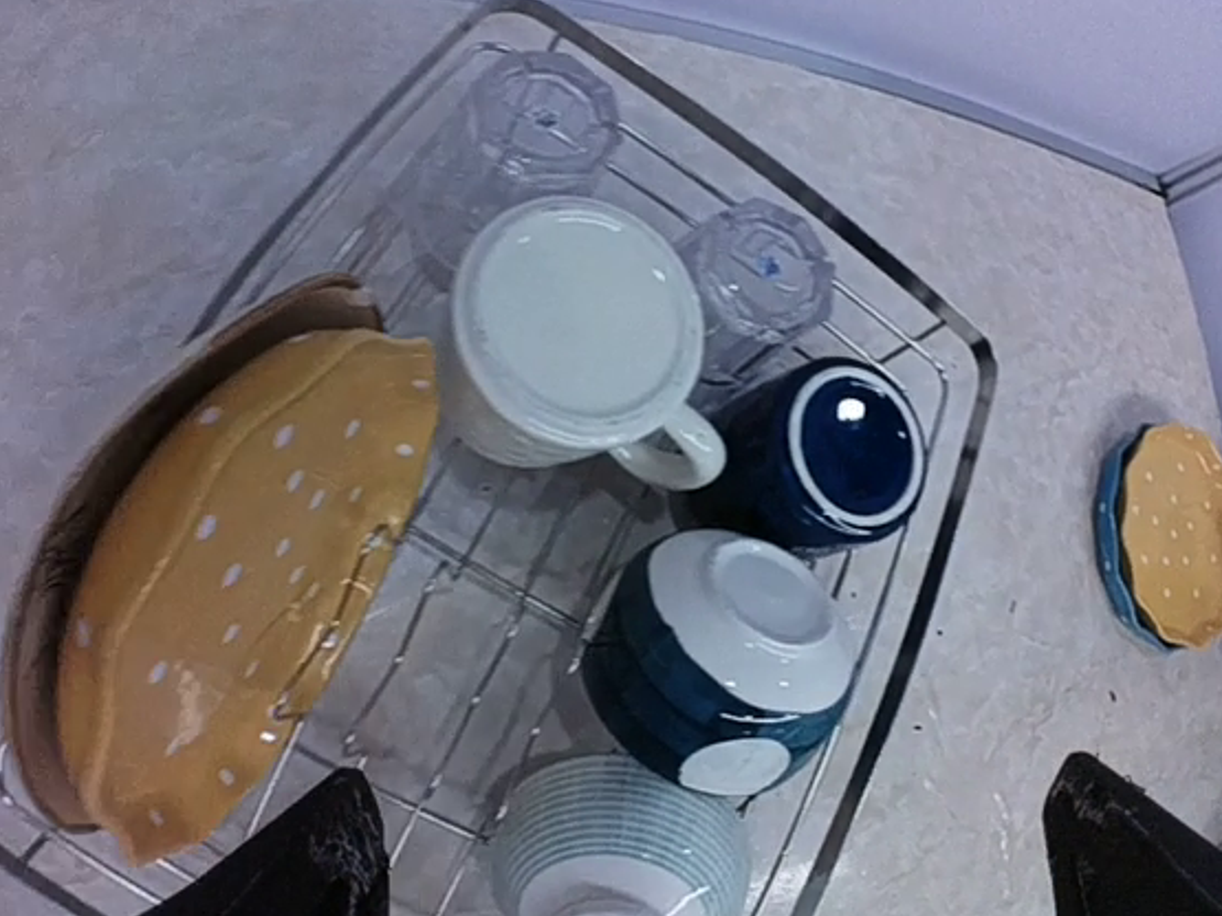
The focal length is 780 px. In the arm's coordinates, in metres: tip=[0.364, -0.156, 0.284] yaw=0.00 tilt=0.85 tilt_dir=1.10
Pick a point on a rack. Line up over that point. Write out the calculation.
Rack: pixel (452, 692)
Going straight down, the gripper lands at: (435, 689)
Offset right in the image: about 0.008 m
Offset up in the image: about -0.001 m
Image right, in the arm's axes = (cos(yaw), sin(yaw)) = (cos(0.00), sin(0.00)) = (1.000, 0.000)
Image up, in the arm's axes = (-sin(yaw), cos(yaw)) = (0.000, 1.000)
Move = offset right * image right + offset up * image up = 0.008 * (1.000, 0.000) + (-0.001) * (0.000, 1.000) = (0.008, -0.001) m
Goal = tip + move = (0.364, -0.156) + (0.008, -0.001) = (0.372, -0.157) m
Distance to move = sqrt(0.008^2 + (-0.001)^2) = 0.008 m
Lined up already (within 0.02 m)? 0.008 < 0.02, so yes
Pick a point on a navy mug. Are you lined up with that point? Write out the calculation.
Navy mug: pixel (824, 470)
Going straight down, the gripper lands at: (435, 689)
Offset right in the image: about 0.136 m
Offset up in the image: about 0.091 m
Image right, in the arm's axes = (cos(yaw), sin(yaw)) = (cos(0.00), sin(0.00)) = (1.000, 0.000)
Image up, in the arm's axes = (-sin(yaw), cos(yaw)) = (0.000, 1.000)
Move = offset right * image right + offset up * image up = 0.136 * (1.000, 0.000) + 0.091 * (0.000, 1.000) = (0.136, 0.091) m
Goal = tip + move = (0.364, -0.156) + (0.136, 0.091) = (0.500, -0.065) m
Distance to move = sqrt(0.136^2 + 0.091^2) = 0.164 m
Lined up (within 0.02 m)? 0.164 >= 0.02, so no
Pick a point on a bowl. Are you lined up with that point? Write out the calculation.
Bowl: pixel (615, 862)
Going straight down, the gripper lands at: (435, 689)
Offset right in the image: about 0.049 m
Offset up in the image: about -0.058 m
Image right, in the arm's axes = (cos(yaw), sin(yaw)) = (cos(0.00), sin(0.00)) = (1.000, 0.000)
Image up, in the arm's axes = (-sin(yaw), cos(yaw)) = (0.000, 1.000)
Move = offset right * image right + offset up * image up = 0.049 * (1.000, 0.000) + (-0.058) * (0.000, 1.000) = (0.049, -0.058) m
Goal = tip + move = (0.364, -0.156) + (0.049, -0.058) = (0.413, -0.214) m
Distance to move = sqrt(0.049^2 + (-0.058)^2) = 0.076 m
Lined up (within 0.02 m)? 0.076 >= 0.02, so no
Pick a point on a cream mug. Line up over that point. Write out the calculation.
Cream mug: pixel (571, 344)
Going straight down, the gripper lands at: (435, 689)
Offset right in the image: about 0.028 m
Offset up in the image: about 0.129 m
Image right, in the arm's axes = (cos(yaw), sin(yaw)) = (cos(0.00), sin(0.00)) = (1.000, 0.000)
Image up, in the arm's axes = (-sin(yaw), cos(yaw)) = (0.000, 1.000)
Move = offset right * image right + offset up * image up = 0.028 * (1.000, 0.000) + 0.129 * (0.000, 1.000) = (0.028, 0.129) m
Goal = tip + move = (0.364, -0.156) + (0.028, 0.129) = (0.392, -0.027) m
Distance to move = sqrt(0.028^2 + 0.129^2) = 0.132 m
Lined up already (within 0.02 m)? 0.132 >= 0.02, so no
